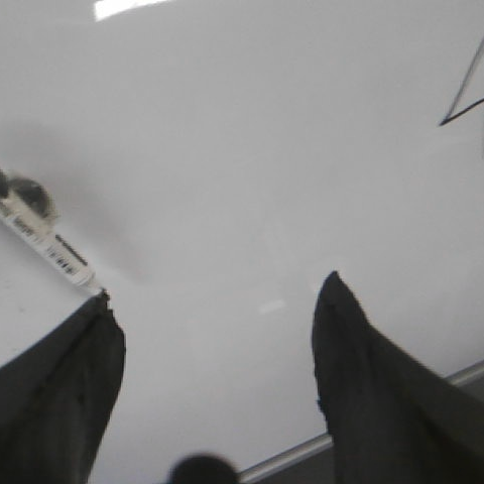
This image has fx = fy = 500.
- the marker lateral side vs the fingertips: left
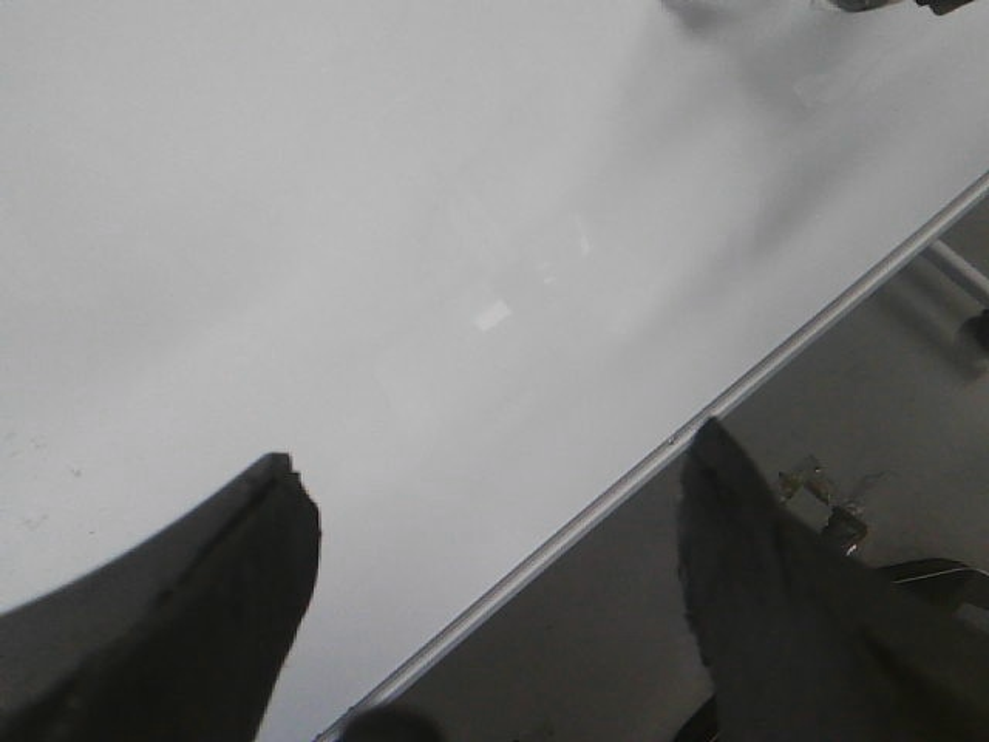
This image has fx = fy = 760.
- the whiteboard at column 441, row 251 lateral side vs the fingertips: left
